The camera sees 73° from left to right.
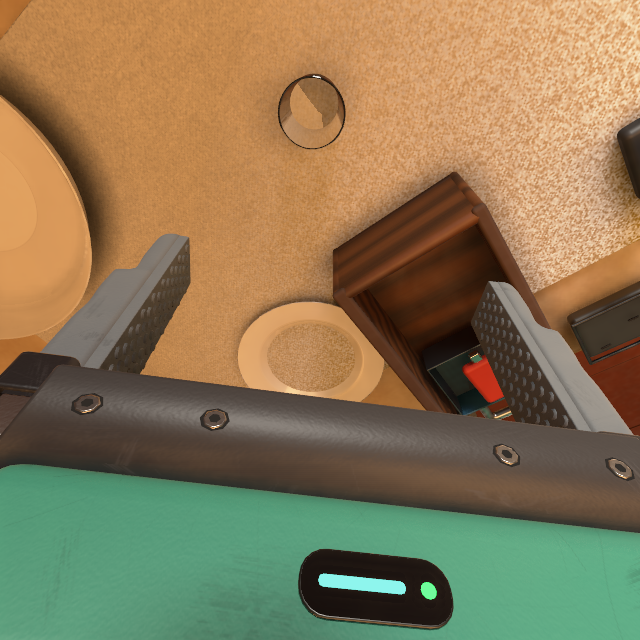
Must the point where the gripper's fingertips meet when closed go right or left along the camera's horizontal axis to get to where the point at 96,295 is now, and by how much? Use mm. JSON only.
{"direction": "left", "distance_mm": 67}

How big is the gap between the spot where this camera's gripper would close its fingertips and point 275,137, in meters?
0.462

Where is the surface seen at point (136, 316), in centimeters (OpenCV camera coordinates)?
(-4.9, -0.1, 11.4)

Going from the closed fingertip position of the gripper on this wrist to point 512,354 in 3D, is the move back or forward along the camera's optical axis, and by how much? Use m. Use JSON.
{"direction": "back", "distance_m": 0.027}

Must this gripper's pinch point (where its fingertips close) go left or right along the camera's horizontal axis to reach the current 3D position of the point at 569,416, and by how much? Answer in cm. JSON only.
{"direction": "right", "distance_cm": 5.5}

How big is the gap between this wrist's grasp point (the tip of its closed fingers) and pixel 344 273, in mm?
410

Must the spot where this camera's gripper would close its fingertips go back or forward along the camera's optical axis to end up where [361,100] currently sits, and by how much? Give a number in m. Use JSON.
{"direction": "forward", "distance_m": 0.372}

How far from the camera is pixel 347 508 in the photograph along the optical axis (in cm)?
6.2

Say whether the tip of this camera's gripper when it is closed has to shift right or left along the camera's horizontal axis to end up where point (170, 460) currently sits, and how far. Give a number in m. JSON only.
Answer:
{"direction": "left", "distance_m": 0.029}

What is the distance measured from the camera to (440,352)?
687 millimetres

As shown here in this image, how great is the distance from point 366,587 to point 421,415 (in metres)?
0.034

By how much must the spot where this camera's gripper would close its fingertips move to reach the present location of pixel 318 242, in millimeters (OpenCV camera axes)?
(-9, -101, 481)

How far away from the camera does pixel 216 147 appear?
0.571 metres

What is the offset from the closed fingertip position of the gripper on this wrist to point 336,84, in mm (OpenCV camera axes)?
(14, -274, 362)

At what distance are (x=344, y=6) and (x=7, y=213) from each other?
0.542 meters

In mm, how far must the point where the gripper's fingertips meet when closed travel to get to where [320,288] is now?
527

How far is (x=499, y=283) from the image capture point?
159 mm

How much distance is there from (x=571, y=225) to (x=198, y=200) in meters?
0.537

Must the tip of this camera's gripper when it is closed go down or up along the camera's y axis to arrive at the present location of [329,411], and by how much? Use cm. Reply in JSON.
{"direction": "down", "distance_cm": 3.1}

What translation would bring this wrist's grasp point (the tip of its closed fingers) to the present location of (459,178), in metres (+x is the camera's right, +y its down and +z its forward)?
(0.173, -0.168, 0.391)
